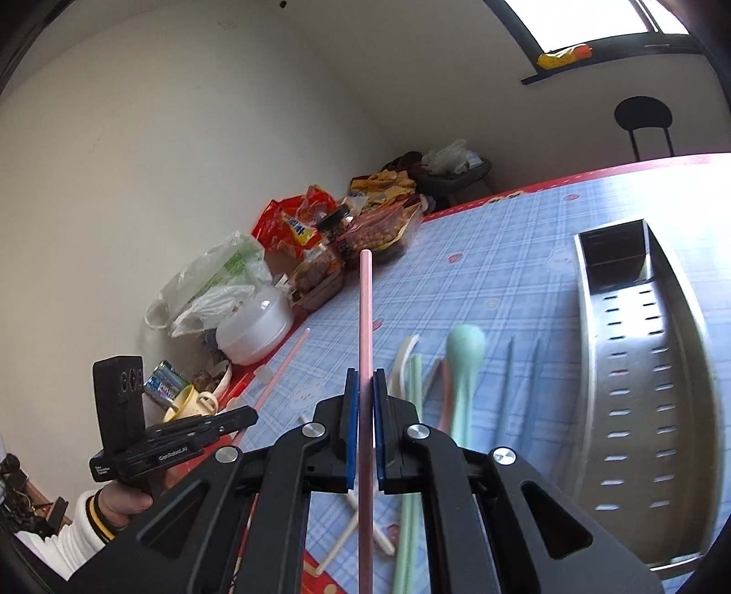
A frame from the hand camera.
- depth check: the point at (283, 352) vs the point at (315, 91), which is farther
= point at (315, 91)
- the point at (414, 221) further than 100 cm from cam
Reply YES or NO.
= NO.
- Find the depth of the point at (272, 161). Answer in centimeters. Leave out the unit.
= 90.4
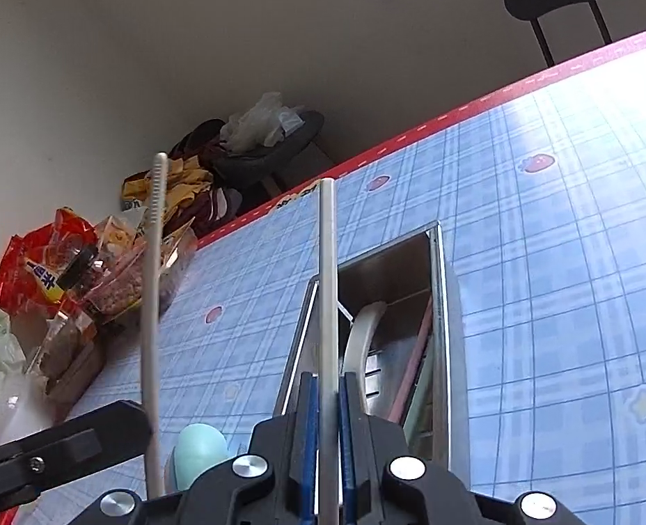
- depth check: the point at (549, 125) vs the point at (562, 380), which is farther
= point at (549, 125)
- the point at (548, 273) further than 10 cm from cam
Reply YES or NO.
= YES.
- Find the depth of the point at (161, 503). Answer in centimeters. Leave out the unit.
= 7.2
